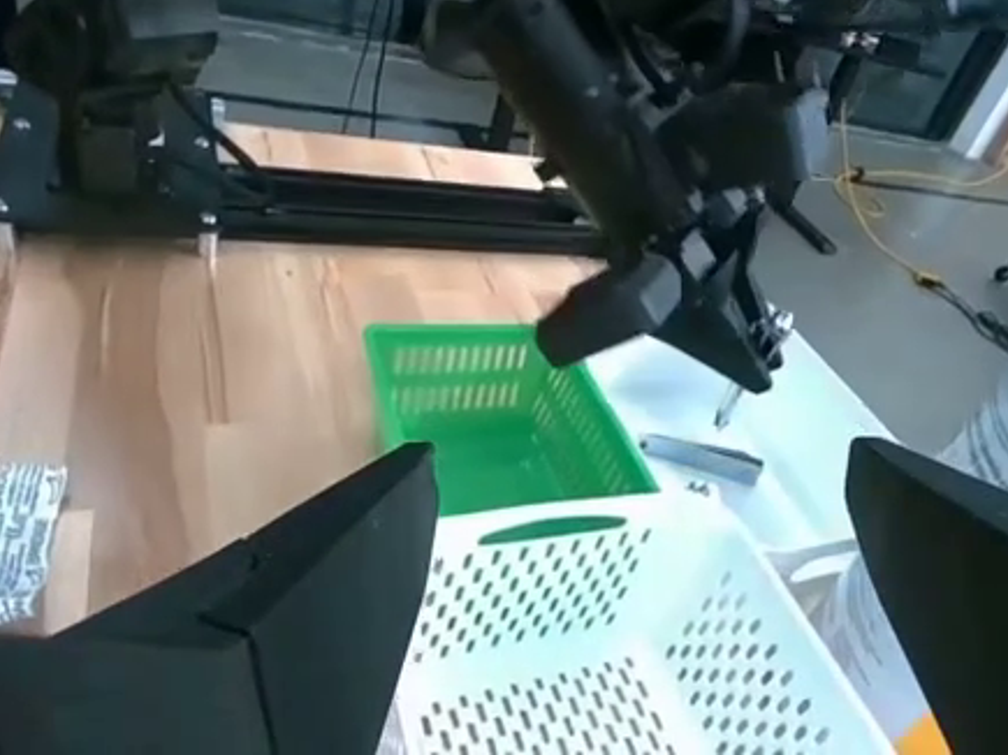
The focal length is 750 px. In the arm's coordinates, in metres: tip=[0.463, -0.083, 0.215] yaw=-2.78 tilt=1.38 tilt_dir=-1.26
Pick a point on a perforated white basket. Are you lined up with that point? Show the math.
Perforated white basket: pixel (594, 640)
Spot straight below the gripper: below the image
Gap right in the image ≈ 0.053 m
Gap up in the image ≈ 0.131 m
Image right, in the arm's axes = (cos(yaw), sin(yaw)) = (cos(-2.78), sin(-2.78)) = (-0.935, -0.354)
Image up, in the arm's axes = (-sin(yaw), cos(yaw)) = (0.354, -0.935)
Move = gap right × image right + gap up × image up = 0.053 × (-0.935, -0.354) + 0.131 × (0.354, -0.935) = (-0.003, -0.141) m
New position = tip + move = (0.463, -0.083) + (-0.003, -0.141) = (0.460, -0.224) m
Distance to move = √((-0.003)² + (-0.141)²) = 0.141 m
Lined up (within 0.02 m)? 0.141 ≥ 0.02, so no
